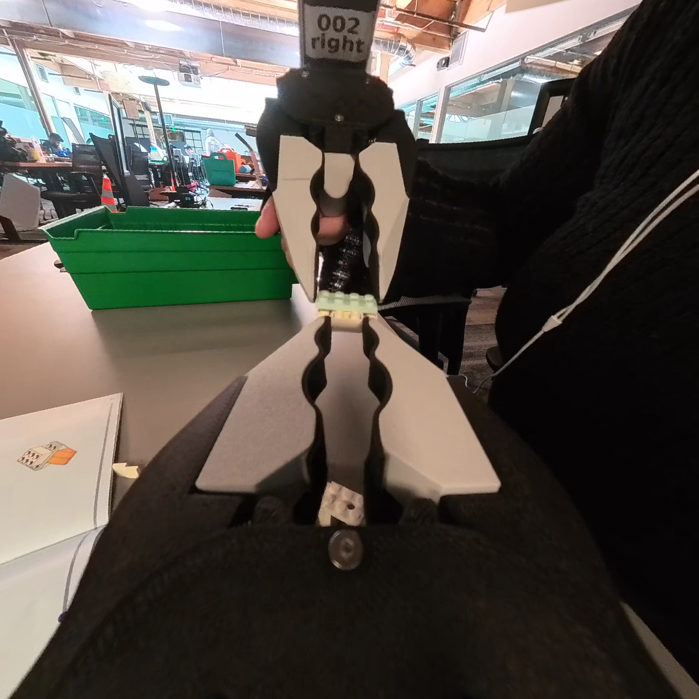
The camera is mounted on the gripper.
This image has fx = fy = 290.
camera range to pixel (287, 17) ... 161 inches
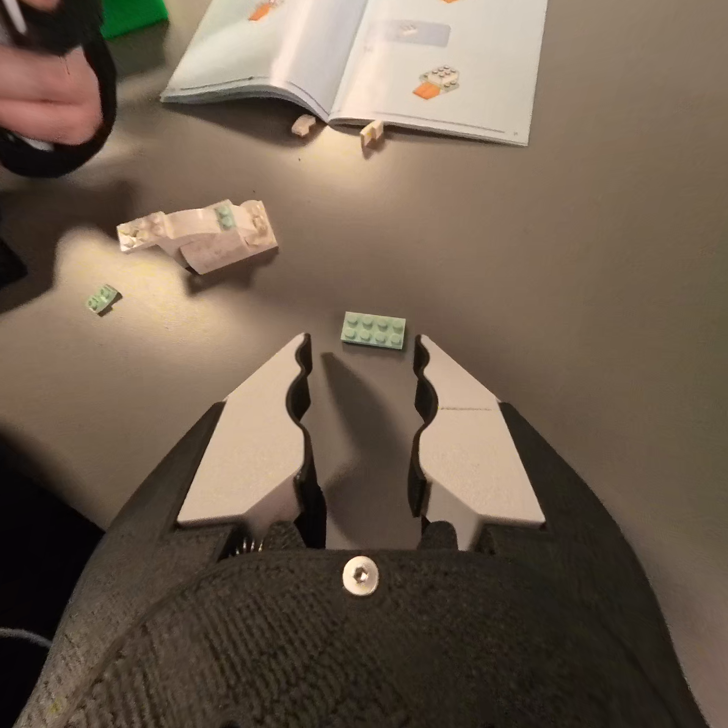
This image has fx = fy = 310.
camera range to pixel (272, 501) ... 3 inches
